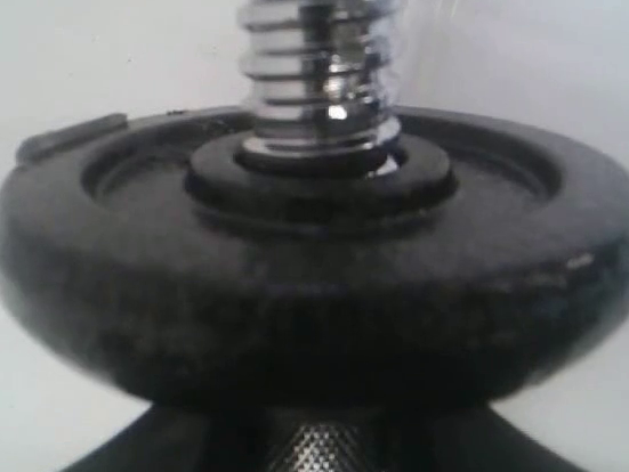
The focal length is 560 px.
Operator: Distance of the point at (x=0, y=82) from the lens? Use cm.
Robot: About 18.8 cm.
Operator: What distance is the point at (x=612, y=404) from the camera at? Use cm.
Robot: That's 20.8 cm.
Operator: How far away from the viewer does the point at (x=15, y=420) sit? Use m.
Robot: Roughly 0.201 m.
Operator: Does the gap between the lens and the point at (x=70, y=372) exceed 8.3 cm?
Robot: Yes
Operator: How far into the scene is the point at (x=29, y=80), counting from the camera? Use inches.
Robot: Maybe 7.3 in.
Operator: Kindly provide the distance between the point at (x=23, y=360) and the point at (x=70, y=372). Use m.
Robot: 0.016 m or so.
